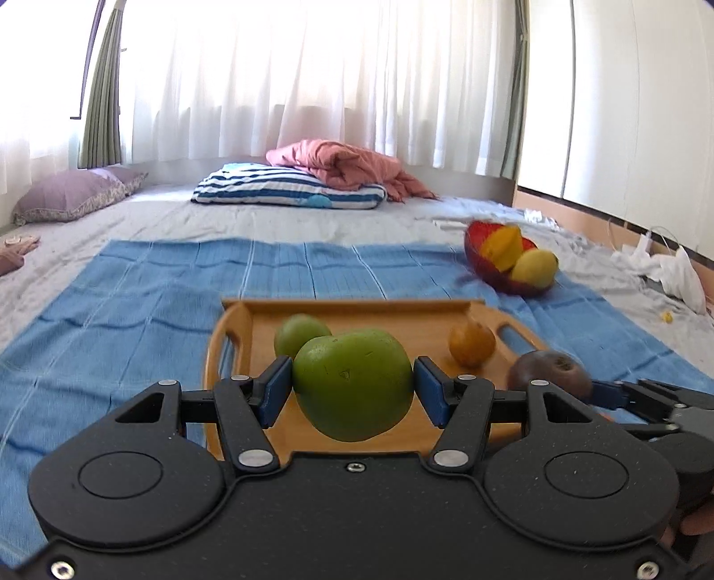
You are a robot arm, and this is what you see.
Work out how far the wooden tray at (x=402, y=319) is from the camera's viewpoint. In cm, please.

44.7 centimeters, roughly.

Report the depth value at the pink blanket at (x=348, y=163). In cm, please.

Looks like 116.7 centimeters.

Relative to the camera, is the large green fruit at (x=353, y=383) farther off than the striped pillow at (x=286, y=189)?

no

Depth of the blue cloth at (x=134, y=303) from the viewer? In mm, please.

I'd estimate 398 millimeters.

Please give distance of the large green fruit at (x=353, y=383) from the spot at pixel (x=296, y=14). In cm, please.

roughly 184.2 centimeters

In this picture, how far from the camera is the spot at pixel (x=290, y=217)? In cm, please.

99.8 centimeters or so.

